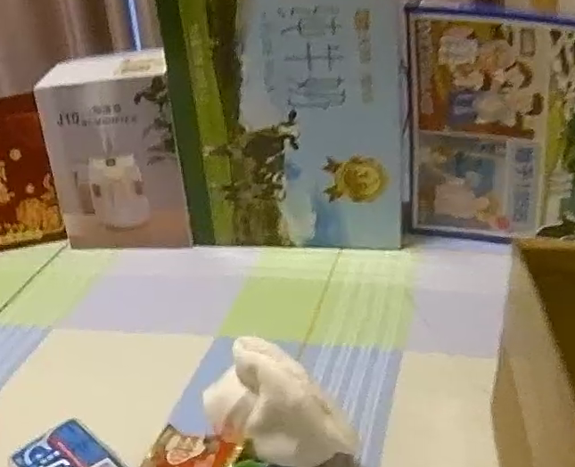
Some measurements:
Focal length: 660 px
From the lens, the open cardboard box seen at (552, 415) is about 24.8 cm away.
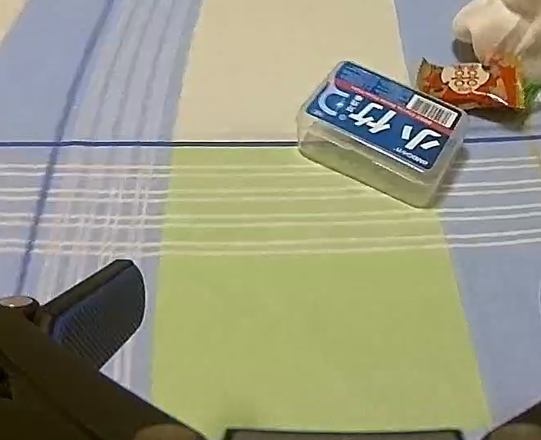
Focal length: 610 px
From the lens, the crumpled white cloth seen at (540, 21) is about 31.7 cm away.
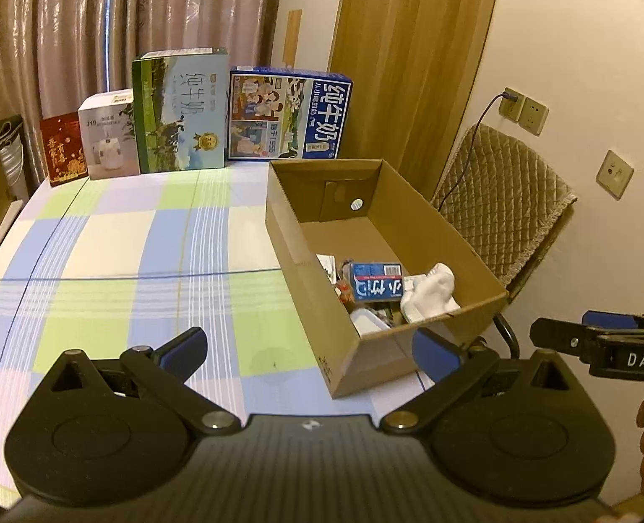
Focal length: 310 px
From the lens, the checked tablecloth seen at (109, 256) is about 41.4 cm away.
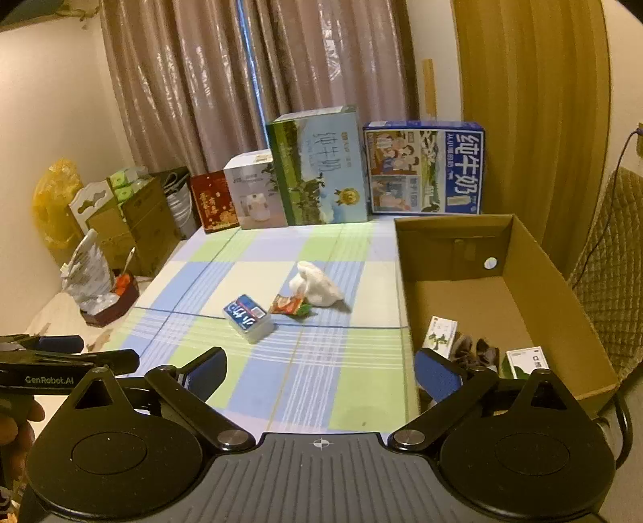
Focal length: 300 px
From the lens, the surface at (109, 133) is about 130.0 cm away.
